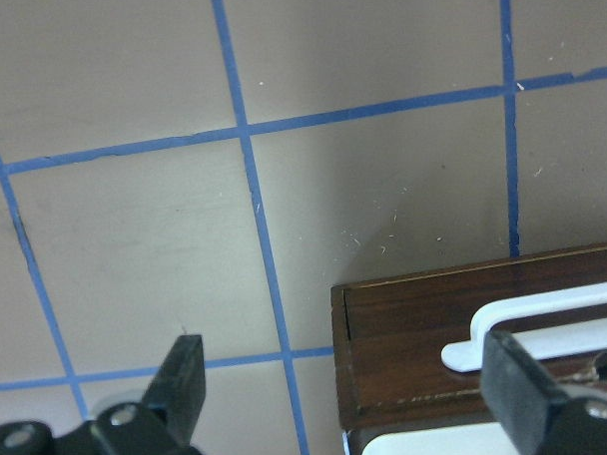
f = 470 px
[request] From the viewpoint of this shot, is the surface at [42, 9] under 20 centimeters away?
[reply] no
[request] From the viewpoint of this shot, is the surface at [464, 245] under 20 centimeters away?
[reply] no
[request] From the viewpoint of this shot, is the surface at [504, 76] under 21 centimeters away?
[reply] no
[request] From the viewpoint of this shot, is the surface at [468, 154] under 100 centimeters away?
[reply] yes
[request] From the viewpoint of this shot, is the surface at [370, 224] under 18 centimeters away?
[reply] no
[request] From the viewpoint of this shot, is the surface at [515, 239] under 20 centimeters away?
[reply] no
